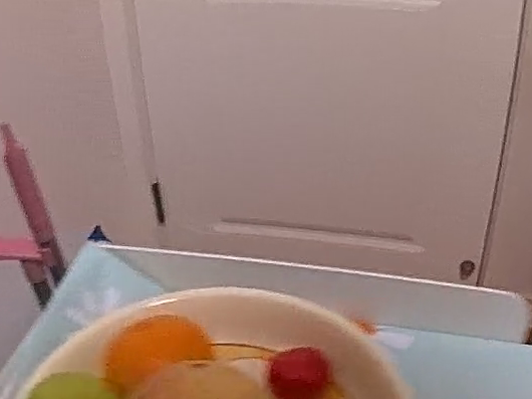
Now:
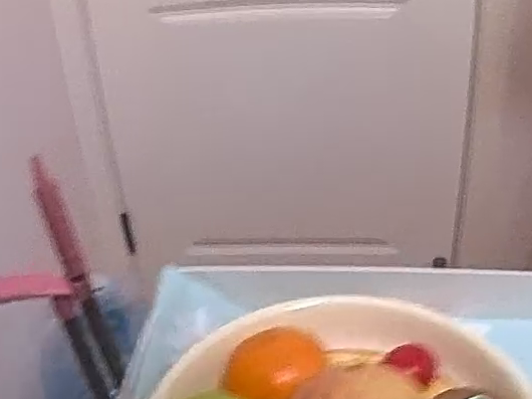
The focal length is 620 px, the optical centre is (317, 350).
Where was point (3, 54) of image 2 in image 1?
[38, 18]
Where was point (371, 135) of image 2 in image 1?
[406, 128]
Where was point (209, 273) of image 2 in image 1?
[134, 254]
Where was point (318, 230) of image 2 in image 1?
[347, 219]
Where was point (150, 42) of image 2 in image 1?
[190, 16]
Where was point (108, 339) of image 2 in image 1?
hidden
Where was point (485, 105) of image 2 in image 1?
[525, 108]
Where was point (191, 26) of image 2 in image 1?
[231, 3]
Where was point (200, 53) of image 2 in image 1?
[239, 31]
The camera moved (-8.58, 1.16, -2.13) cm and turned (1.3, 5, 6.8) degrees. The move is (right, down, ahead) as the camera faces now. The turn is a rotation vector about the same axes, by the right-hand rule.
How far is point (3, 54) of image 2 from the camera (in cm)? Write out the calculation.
In image 1: (38, 18)
Lens distortion: too large to triangulate
Estimated depth ≈ 85.2 cm
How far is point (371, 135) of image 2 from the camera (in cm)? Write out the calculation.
In image 1: (406, 128)
Lens distortion: too large to triangulate
Estimated depth ≈ 119.6 cm
